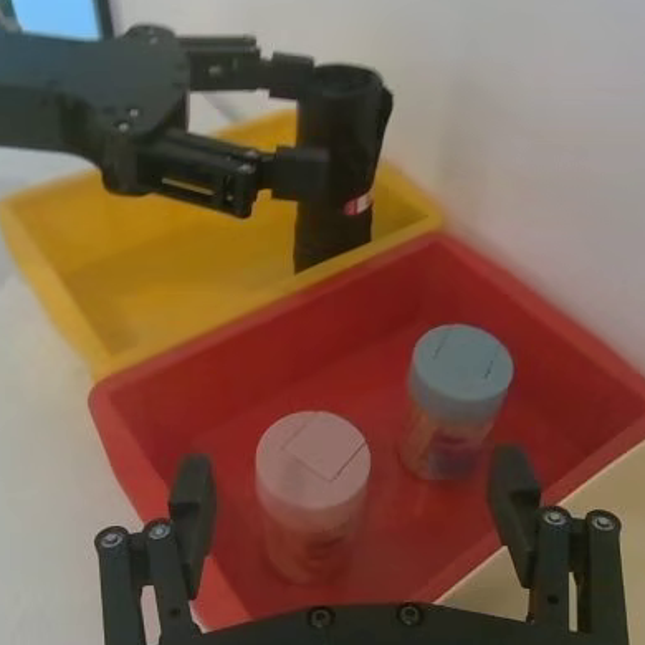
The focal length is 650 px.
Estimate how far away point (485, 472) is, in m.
0.369
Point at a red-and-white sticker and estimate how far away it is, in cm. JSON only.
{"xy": [353, 207], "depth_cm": 38.7}
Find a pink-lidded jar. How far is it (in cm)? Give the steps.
Location: (313, 455)
Edges: (258, 497), (364, 497)
Apparent size = 364 − 258 = 106 px
Real size ≈ 4.5 cm
Distance = focal length × real size / apparent size = 650 × 4.5 / 106 = 27.6 cm
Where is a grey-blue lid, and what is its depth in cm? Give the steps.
Location: (460, 376)
Edges: (412, 364), (508, 383)
Apparent size = √((508 − 412)² + (383 − 364)²) = 98 px
Real size ≈ 4.6 cm
Distance = focal length × real size / apparent size = 650 × 4.6 / 98 = 30.5 cm
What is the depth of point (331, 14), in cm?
46.0
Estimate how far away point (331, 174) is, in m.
0.367
